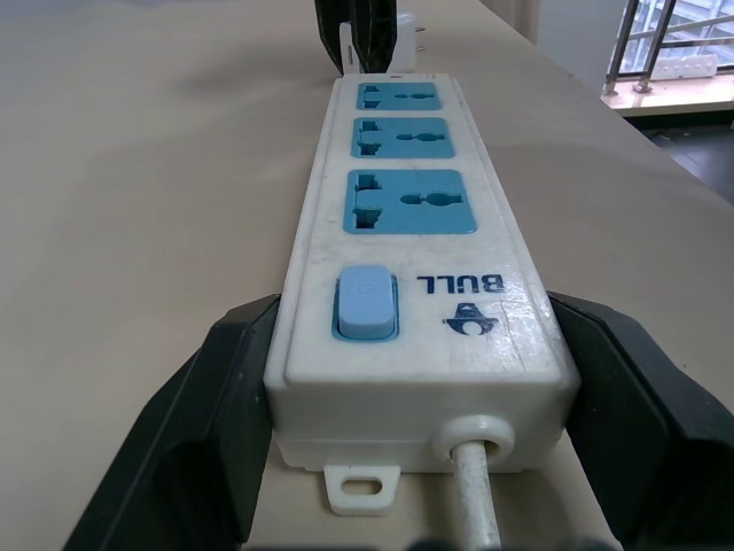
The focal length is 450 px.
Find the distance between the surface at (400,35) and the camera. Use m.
0.259 m

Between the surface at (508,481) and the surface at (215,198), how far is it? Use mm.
145 mm

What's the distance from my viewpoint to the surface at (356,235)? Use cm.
10.8 cm

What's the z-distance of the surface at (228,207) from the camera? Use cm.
17.3 cm

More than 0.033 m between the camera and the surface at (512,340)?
Yes

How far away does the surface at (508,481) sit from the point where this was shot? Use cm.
9.1 cm

